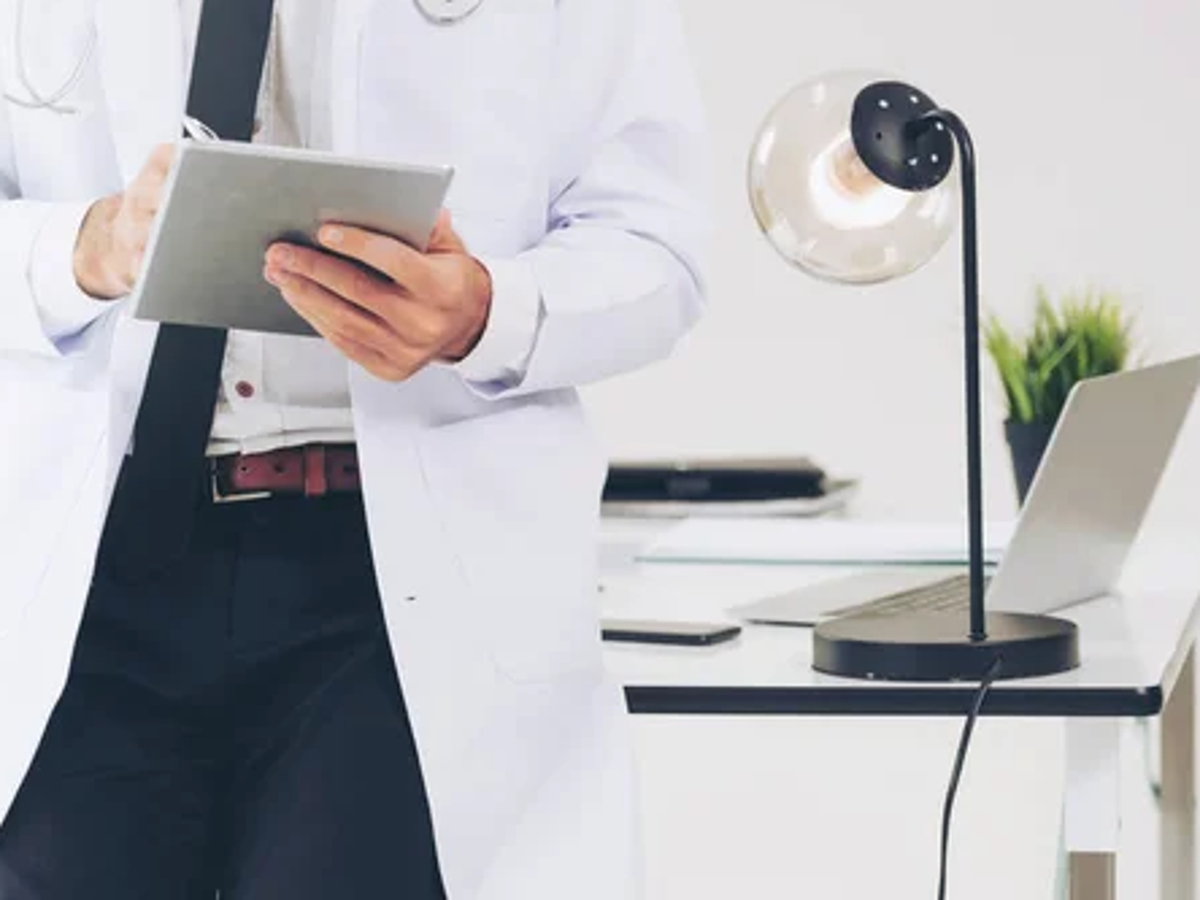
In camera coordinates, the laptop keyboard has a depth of 8 ft.
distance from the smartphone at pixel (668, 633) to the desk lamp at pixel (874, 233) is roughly 1 ft
